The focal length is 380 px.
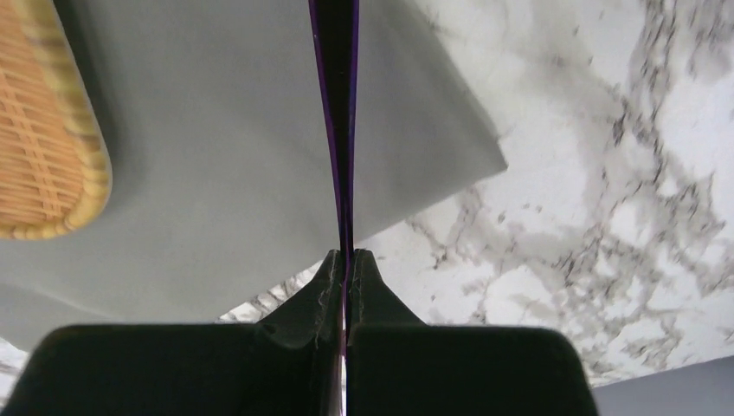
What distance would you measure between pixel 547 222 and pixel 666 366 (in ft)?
0.765

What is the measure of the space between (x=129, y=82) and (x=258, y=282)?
0.141 metres

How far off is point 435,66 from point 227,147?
4.09 inches

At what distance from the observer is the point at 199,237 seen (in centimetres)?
22.2

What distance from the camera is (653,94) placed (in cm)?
16.0

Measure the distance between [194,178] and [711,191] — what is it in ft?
0.888

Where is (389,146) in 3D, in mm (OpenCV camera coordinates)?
(9, -30, 174)

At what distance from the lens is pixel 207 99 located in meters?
0.165

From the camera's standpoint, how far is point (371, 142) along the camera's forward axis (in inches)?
6.80

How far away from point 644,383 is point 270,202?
0.407m

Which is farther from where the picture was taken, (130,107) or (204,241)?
(204,241)

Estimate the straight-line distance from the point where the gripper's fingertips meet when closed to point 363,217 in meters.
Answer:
0.057

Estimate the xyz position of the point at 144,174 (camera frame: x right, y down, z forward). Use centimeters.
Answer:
(-11.7, -1.9, 19.3)

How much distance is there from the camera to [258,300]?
0.267 meters

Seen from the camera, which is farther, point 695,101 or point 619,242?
point 619,242

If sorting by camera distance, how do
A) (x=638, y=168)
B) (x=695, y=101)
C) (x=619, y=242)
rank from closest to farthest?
(x=695, y=101) < (x=638, y=168) < (x=619, y=242)

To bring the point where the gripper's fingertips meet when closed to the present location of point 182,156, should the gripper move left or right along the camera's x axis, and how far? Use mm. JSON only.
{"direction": "left", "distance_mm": 86}

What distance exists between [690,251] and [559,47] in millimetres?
168

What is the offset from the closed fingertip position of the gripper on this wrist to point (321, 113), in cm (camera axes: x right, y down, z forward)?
(-1.4, -6.2, 1.6)

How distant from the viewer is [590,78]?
0.156 meters

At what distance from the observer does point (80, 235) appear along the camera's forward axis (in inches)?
8.37

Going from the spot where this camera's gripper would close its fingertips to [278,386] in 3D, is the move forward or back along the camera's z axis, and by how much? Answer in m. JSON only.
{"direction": "back", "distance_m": 0.107}

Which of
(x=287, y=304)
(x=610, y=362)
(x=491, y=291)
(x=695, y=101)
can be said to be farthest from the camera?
(x=610, y=362)

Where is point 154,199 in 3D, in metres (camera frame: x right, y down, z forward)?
(-0.118, -0.007, 0.203)

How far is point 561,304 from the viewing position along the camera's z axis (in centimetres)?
26.4

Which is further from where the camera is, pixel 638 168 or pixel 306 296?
pixel 638 168

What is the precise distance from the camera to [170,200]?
20.4 centimetres
